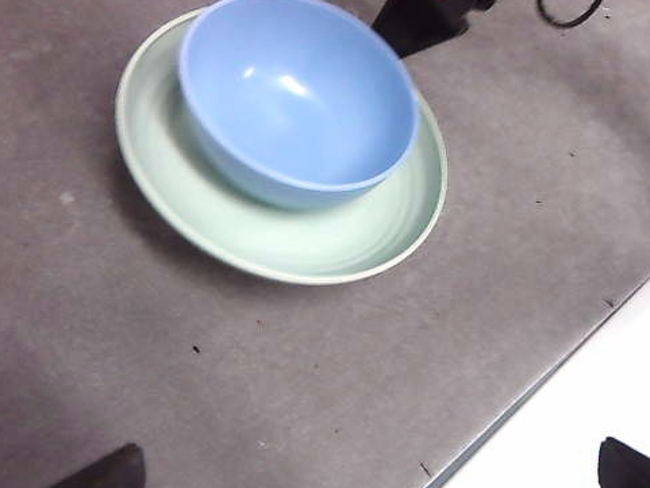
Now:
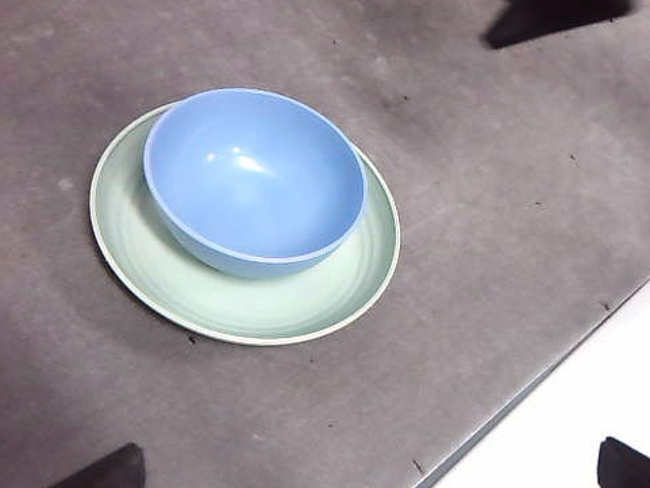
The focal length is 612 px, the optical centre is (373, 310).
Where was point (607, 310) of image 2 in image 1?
[611, 306]
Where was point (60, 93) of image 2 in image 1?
[59, 108]
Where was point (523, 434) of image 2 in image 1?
[530, 434]
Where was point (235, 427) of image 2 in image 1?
[242, 435]
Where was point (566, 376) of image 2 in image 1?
[572, 374]
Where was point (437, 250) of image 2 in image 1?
[438, 252]
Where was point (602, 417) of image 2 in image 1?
[608, 414]
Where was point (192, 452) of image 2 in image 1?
[199, 461]
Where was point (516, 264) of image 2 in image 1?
[519, 263]
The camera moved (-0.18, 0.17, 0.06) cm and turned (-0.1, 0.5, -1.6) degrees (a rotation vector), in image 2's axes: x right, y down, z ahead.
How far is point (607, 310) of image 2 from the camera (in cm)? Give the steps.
In image 1: (611, 306)
Lens distortion: small
With the camera's turn undone = (611, 306) rotated by (0.1, -0.5, 1.6) degrees = (605, 311)
Parallax in x = 605 - 607 = -2 px, too small to triangulate
Estimated depth: about 49.3 cm
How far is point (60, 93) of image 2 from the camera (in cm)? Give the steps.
In image 1: (59, 108)
Lens distortion: small
With the camera's turn undone = (59, 108) rotated by (0.1, -0.5, 1.6) degrees = (58, 97)
Parallax in y = 97 - 93 = 4 px, too small to triangulate
Estimated depth: about 43.3 cm
